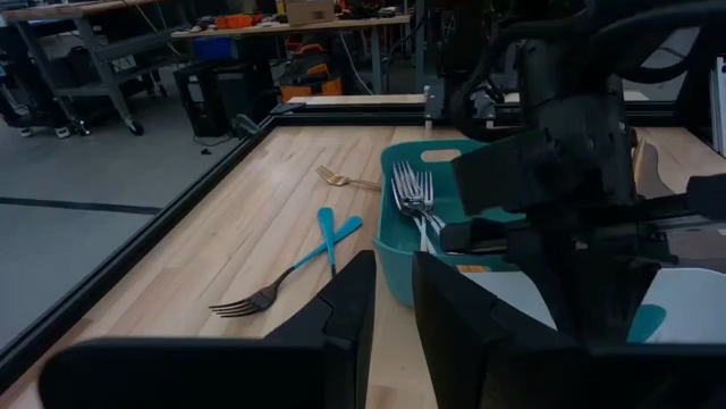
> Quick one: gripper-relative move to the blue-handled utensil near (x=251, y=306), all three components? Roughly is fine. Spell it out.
One hundred twenty-one millimetres to the left, one hundred fifty-five millimetres down and two hundred four millimetres forward
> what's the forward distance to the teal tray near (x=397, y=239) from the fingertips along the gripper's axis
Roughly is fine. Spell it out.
Two hundred eighty millimetres
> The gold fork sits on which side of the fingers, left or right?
Left
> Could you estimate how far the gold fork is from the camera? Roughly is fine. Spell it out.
Five hundred forty-nine millimetres
